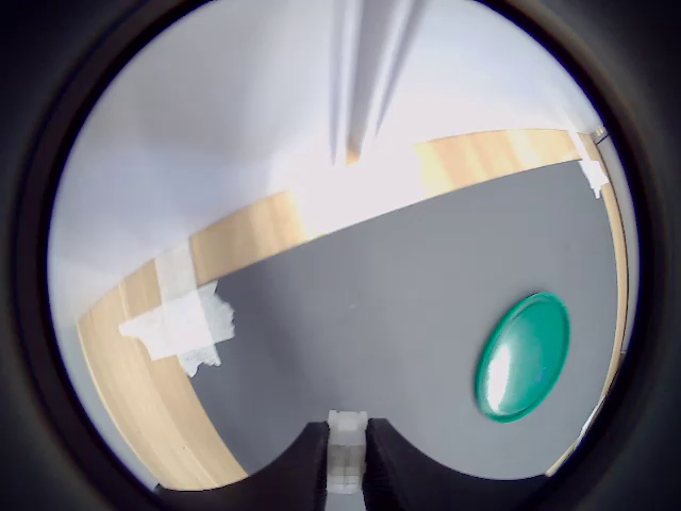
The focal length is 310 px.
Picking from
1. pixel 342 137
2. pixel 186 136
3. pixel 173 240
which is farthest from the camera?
pixel 173 240

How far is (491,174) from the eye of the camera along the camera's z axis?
14.8 cm

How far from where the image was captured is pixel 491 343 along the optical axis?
0.137 m

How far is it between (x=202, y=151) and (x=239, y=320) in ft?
0.300

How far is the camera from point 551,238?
145mm

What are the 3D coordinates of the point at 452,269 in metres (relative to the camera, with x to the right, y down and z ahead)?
(0.055, 0.003, 0.144)

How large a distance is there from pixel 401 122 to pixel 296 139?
0.160 feet

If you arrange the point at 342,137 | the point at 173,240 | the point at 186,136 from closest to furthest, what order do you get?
the point at 186,136 → the point at 342,137 → the point at 173,240

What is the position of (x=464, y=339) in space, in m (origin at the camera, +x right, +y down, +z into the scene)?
(0.063, 0.039, 0.141)

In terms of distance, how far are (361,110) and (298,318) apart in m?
0.098

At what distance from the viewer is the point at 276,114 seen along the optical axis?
0.255ft

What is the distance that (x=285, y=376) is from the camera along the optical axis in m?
0.140

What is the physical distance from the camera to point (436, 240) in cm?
14.5

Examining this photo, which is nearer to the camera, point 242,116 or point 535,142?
point 242,116

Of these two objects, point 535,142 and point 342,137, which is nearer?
point 342,137

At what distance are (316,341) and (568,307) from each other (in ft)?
0.563

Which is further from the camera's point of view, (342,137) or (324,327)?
(324,327)

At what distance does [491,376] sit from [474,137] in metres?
0.141

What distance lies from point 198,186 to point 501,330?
0.524 ft

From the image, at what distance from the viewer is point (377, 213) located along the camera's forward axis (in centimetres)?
14.6

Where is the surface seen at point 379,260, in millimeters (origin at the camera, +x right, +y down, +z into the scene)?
(17, -2, 144)

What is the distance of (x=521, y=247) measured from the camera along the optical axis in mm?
144

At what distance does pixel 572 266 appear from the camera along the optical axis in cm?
14.3
